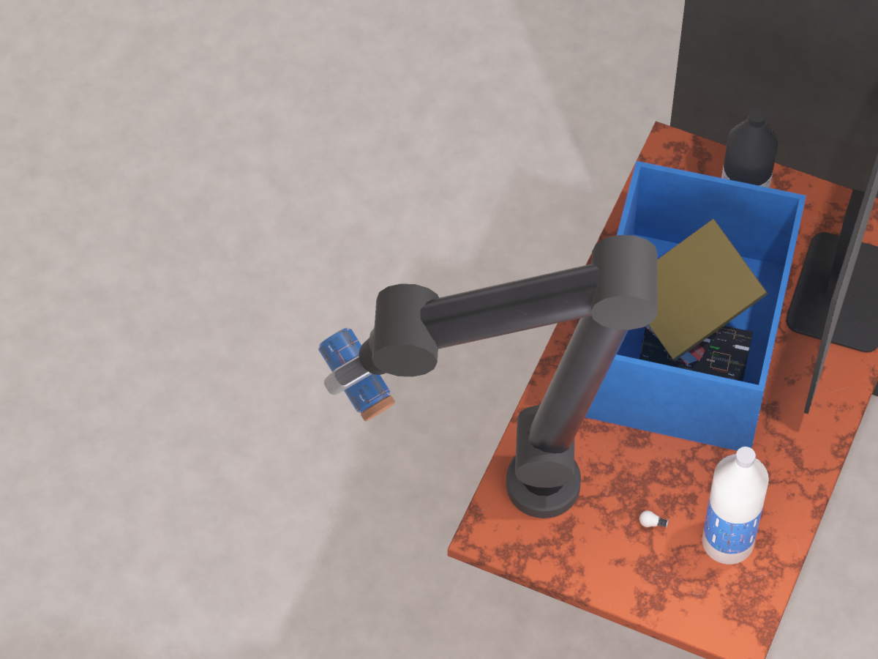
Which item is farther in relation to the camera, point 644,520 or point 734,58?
point 734,58

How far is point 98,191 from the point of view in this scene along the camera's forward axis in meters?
5.561

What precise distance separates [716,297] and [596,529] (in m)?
0.443

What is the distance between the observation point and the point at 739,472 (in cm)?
383.0

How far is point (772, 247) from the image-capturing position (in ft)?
14.151

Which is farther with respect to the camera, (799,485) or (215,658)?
(215,658)

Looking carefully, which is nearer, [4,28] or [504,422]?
[504,422]

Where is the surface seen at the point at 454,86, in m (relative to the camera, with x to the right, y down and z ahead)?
(0.037, -0.573, 5.701)

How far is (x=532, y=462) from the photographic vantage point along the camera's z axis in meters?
3.950

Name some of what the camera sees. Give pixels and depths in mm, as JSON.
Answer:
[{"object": "jar", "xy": [365, 390], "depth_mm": 3801}, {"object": "box", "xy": [701, 289], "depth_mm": 4108}]

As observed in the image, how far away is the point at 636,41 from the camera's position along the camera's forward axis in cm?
576.2

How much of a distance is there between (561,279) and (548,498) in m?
0.652

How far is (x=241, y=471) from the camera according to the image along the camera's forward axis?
518.7cm

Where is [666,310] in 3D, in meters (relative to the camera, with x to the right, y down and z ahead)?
(0.389, -0.033, 4.119)

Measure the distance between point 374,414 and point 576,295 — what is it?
1.461 feet

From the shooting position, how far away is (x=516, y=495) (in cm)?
408.9

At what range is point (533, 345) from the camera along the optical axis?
5337 millimetres

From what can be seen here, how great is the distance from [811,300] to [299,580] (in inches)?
52.93
